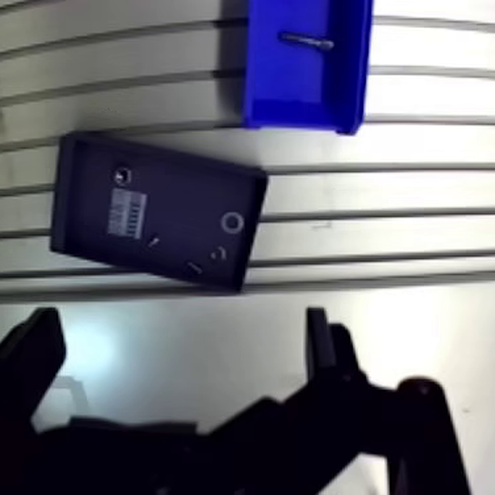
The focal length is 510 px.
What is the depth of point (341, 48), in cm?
44.7
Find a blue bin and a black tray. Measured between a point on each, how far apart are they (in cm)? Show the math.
Blue bin: pixel (306, 79), depth ~ 46.4 cm
Black tray: pixel (158, 207), depth ~ 50.7 cm
Gap across the image ~ 19.1 cm
Depth gap = 50.7 - 46.4 = 4.3 cm
Distance = sqrt(gap across the image**2 + depth gap**2) = sqrt(19.1**2 + 4.3**2) = 19.6 cm
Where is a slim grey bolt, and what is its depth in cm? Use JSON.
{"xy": [320, 44], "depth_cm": 44.1}
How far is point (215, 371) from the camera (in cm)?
57.9
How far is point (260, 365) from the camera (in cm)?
57.9
